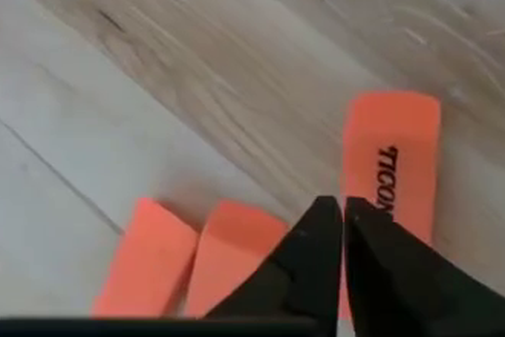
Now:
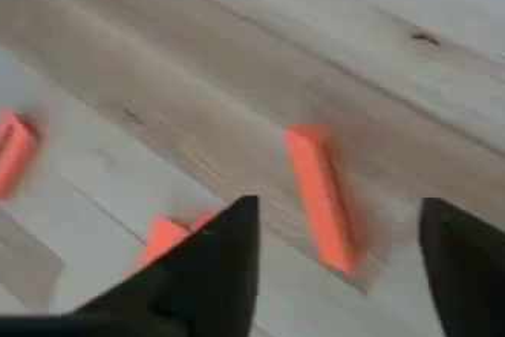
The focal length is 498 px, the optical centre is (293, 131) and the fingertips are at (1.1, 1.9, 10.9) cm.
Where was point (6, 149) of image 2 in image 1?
out of view
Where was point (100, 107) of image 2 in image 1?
[57, 4]
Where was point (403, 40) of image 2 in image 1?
out of view
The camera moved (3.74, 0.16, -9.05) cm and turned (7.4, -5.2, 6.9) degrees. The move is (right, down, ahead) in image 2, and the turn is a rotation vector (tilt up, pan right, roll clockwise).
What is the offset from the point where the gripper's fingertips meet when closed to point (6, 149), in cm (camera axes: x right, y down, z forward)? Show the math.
Match in image 1: out of view, so can't triangulate
Depth ≈ 26.4 cm
Right of the camera ≈ -15.4 cm
Down from the camera ≈ 1.0 cm
Offset = (right, down, depth) - fingertips = (-15.4, 1.0, 26.4) - (1.1, 1.9, 10.9) = (-16.5, -0.9, 15.5) cm
Is that point where the fingertips would close? no
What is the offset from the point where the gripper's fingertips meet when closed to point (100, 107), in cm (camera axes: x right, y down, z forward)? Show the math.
Match in image 1: (57, 4)
Lens distortion: small
Without the rotation = (57, 4) rotated by (-7.4, 5.2, -6.9) degrees = (105, 99)
Parallax in y = 99 - 107 = -8 px, too small to triangulate
Depth ≈ 24.8 cm
Right of the camera = (x - centre x) · depth / focal length = (100 - 293) · 24.8 / 498 = -9.6 cm
Down from the camera = (y - centre y) · depth / focal length = (107 - 131) · 24.8 / 498 = -1.2 cm
Offset = (right, down, depth) - fingertips = (-9.6, -1.2, 24.8) - (1.1, 1.9, 10.9) = (-10.7, -3.1, 13.9) cm
Is that point where the fingertips would close? no
